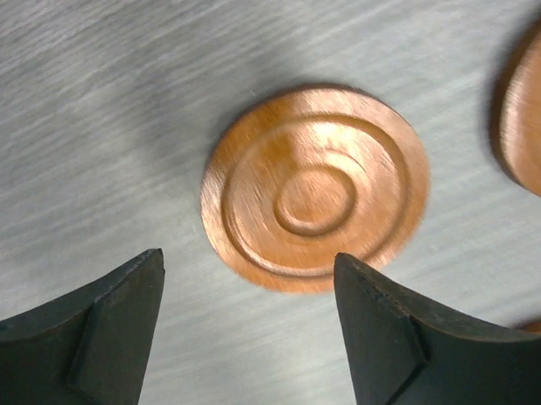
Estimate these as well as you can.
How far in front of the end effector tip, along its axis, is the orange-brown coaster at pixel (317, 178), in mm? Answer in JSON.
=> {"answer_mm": 45}
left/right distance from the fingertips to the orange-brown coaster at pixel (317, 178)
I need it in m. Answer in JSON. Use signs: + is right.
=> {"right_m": 0.033}
